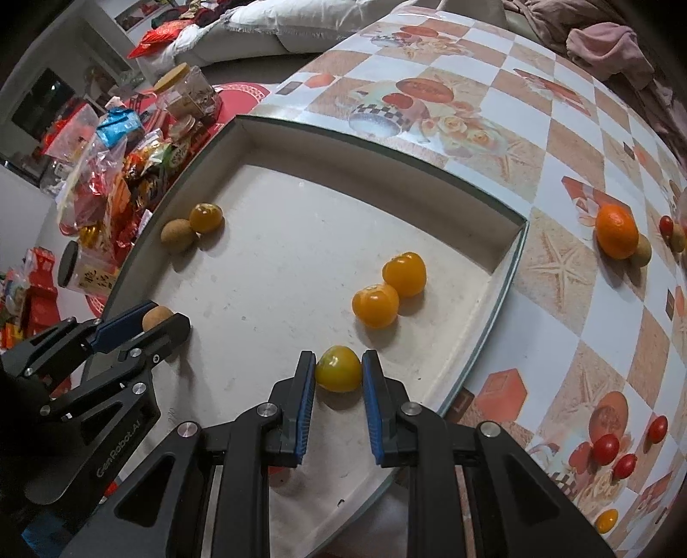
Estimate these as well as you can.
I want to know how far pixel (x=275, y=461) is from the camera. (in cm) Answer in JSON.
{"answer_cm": 6.1}
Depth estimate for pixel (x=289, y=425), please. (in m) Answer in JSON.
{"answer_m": 0.069}
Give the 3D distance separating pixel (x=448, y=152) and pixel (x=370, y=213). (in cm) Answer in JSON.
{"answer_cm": 7.8}
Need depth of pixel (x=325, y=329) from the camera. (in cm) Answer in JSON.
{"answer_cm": 14.0}
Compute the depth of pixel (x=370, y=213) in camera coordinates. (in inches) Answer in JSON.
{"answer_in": 6.0}
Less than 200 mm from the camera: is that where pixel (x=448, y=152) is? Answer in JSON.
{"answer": true}
